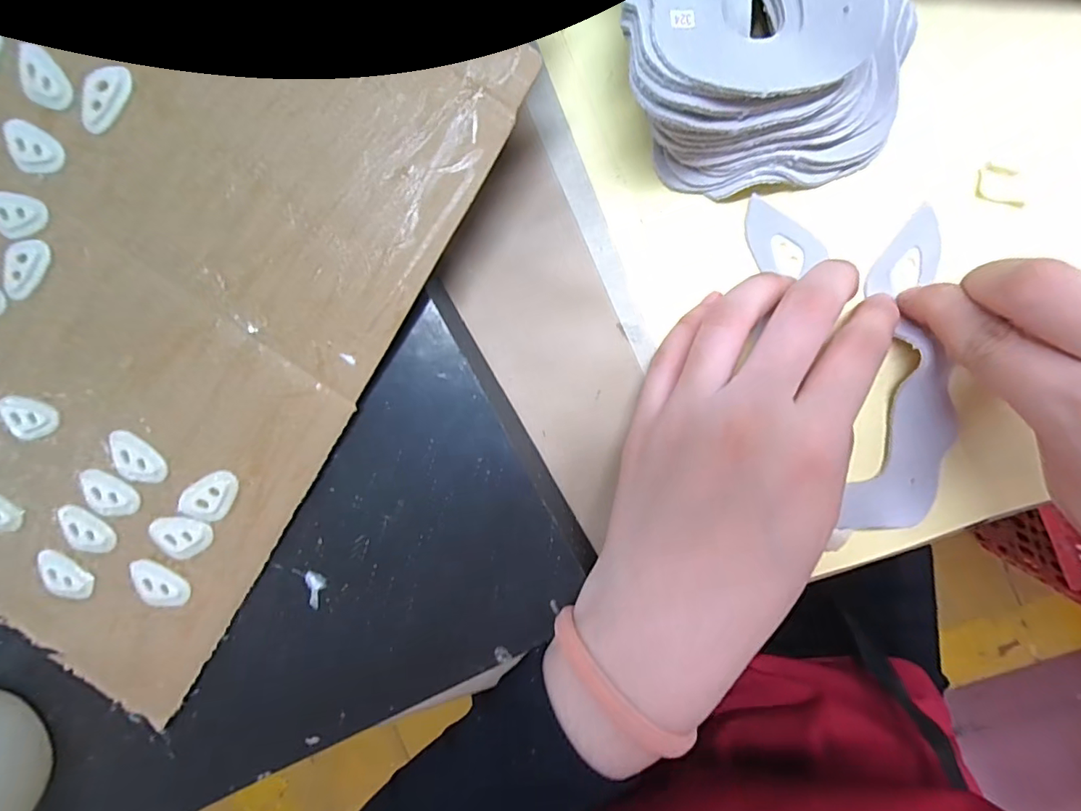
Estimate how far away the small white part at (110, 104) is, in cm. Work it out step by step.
Edge pixels: (103, 67), (103, 133)
Real size ≈ 2.4 cm
Size in pixels = 133 - 67 = 66 px
Focal length ≈ 510 px
Depth = focal length * real size / size in pixels = 510 * 2.4 / 66 = 18.5 cm
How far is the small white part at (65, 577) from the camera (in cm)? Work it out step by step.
Edge pixels: (37, 556), (90, 597)
Real size ≈ 2.7 cm
Size in pixels = sqrt((90 - 37)^2 + (597 - 556)^2) = 67 px
Depth = focal length * real size / size in pixels = 510 * 2.7 / 67 = 20.6 cm
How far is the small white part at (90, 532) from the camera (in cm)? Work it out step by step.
Edge pixels: (57, 511), (113, 548)
Real size ≈ 2.7 cm
Size in pixels = sqrt((113 - 57)^2 + (548 - 511)^2) = 67 px
Depth = focal length * real size / size in pixels = 510 * 2.7 / 67 = 20.6 cm
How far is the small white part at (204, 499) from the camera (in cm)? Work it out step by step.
Edge pixels: (180, 496), (237, 496)
Real size ≈ 2.2 cm
Size in pixels = 237 - 180 = 57 px
Depth = focal length * real size / size in pixels = 510 * 2.2 / 57 = 19.7 cm
